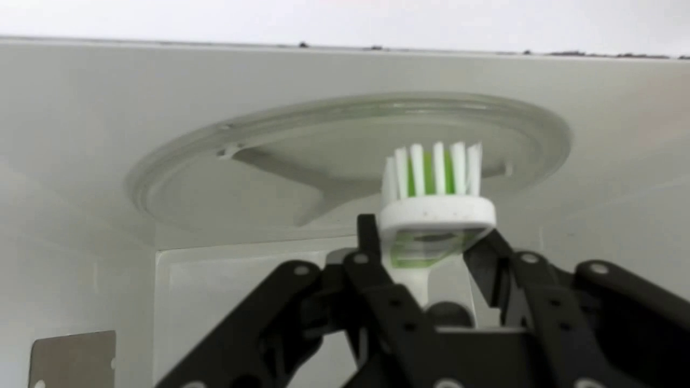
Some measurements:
(1) Looking at this photo, what's the depth of the round turntable plate @ (226, 189)?
A) 48.4 cm
B) 11.4 cm
C) 23.5 cm
D) 5.5 cm
Solution: C
(2) Looking at this photo, what's the depth of the point at (23, 216)?
A) 86.2 cm
B) 39.6 cm
C) 8.3 cm
D) 18.2 cm
Solution: D
(3) For this photo, is the point at (586, 183) or the point at (478, 167) closer to the camera?
A) the point at (478, 167)
B) the point at (586, 183)
Solution: A
